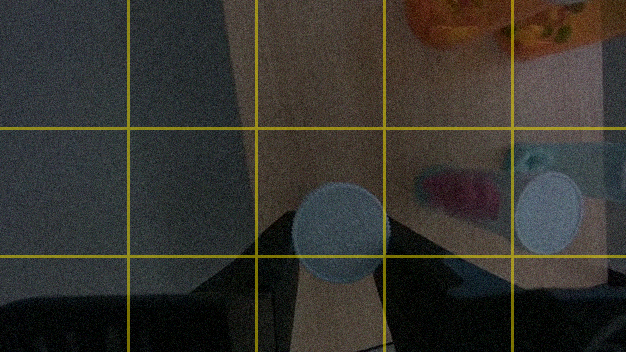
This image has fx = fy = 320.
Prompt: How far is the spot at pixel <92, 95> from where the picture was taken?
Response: 16.0 cm.

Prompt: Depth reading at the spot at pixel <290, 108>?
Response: 13.6 cm.

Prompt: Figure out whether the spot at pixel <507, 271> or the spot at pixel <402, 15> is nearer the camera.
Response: The spot at pixel <402, 15>.

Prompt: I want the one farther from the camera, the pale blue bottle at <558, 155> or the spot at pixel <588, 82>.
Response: The spot at pixel <588, 82>.

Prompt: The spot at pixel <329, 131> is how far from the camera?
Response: 14.1 cm.

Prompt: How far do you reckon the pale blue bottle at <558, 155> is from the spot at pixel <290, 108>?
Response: 12.5 cm.

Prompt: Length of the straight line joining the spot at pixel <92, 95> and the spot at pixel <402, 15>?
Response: 15.7 cm.

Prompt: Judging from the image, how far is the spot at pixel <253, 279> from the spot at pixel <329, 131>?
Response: 9.0 cm.

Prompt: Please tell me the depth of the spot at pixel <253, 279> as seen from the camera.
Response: 6.2 cm.

